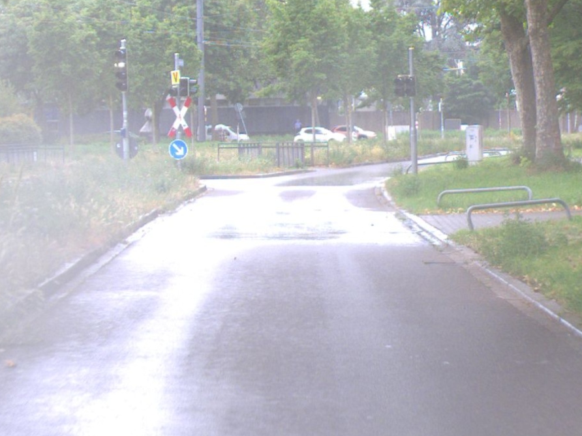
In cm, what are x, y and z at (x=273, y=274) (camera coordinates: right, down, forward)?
(-17, 58, 2279)

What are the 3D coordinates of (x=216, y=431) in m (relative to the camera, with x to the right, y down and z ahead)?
(-0.37, 1.05, 11.08)

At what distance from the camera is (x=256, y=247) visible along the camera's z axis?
90.0 ft

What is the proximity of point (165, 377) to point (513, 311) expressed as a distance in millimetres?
5706

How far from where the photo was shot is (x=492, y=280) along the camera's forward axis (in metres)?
22.0

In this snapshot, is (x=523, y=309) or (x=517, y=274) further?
(x=517, y=274)

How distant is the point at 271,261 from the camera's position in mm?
25069

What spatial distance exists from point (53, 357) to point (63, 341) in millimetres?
1117

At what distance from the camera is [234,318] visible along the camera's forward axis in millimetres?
17429

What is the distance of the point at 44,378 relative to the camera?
13312mm

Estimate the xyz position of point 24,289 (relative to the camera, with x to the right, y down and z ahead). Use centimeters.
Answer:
(-210, 56, 1765)

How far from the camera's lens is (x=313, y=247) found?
27926 millimetres

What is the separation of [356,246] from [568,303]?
9.10m

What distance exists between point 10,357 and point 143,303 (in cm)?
453

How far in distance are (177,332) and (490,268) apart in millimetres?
8391

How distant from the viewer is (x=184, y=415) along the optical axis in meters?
11.8

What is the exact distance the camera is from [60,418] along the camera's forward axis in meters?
11.7

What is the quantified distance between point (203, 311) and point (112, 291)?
2663mm

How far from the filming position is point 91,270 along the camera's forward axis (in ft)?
74.4
